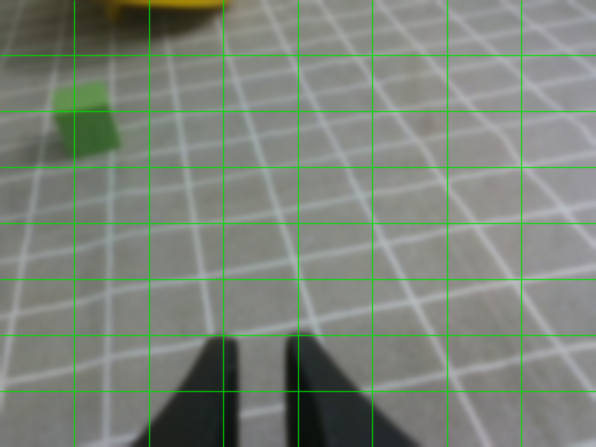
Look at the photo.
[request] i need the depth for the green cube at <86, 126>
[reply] approx. 15.1 in
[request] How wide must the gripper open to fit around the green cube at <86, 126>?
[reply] approx. 1.5 in
